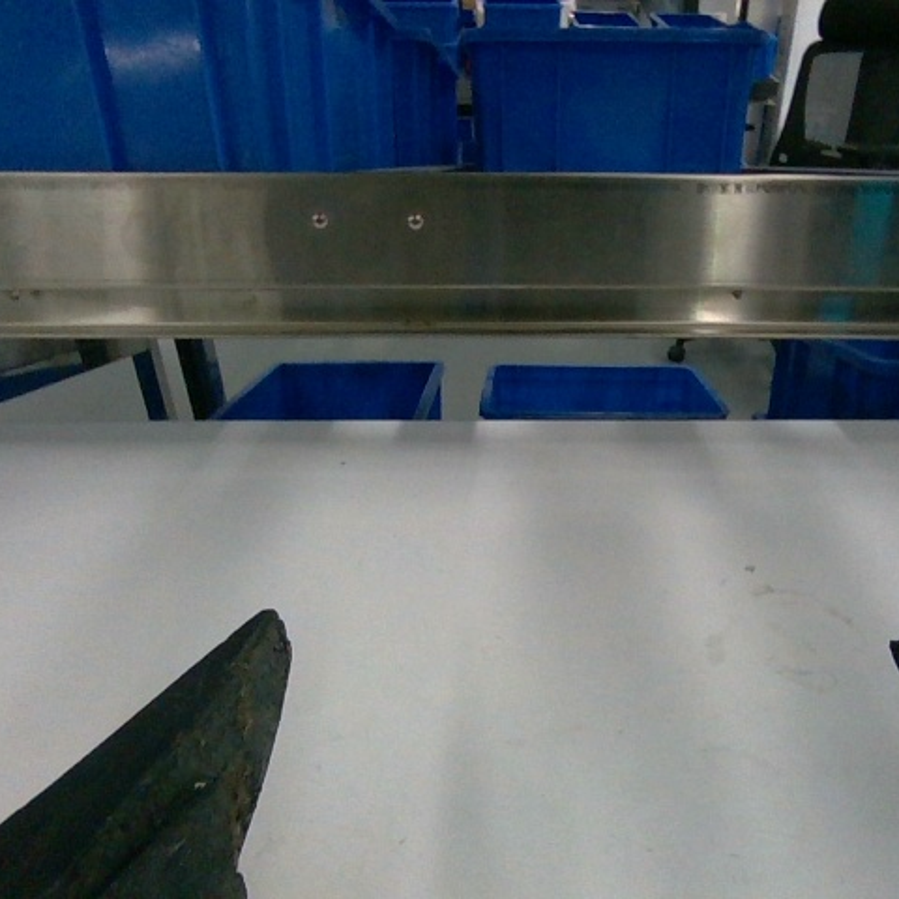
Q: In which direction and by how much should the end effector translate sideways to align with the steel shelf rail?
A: Probably 0.103 metres to the left.
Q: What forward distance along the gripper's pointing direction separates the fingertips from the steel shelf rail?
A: Looks like 0.383 metres.
